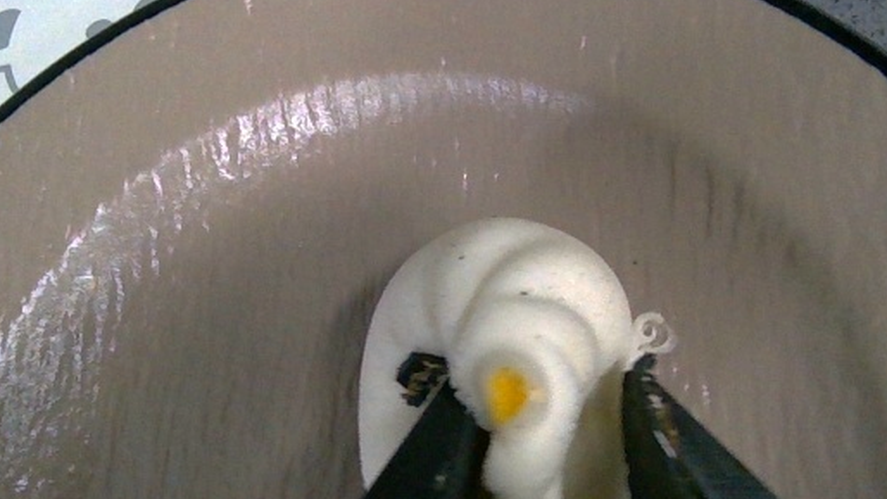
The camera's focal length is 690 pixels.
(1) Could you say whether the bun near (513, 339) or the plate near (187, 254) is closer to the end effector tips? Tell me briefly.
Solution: Closer one's the bun.
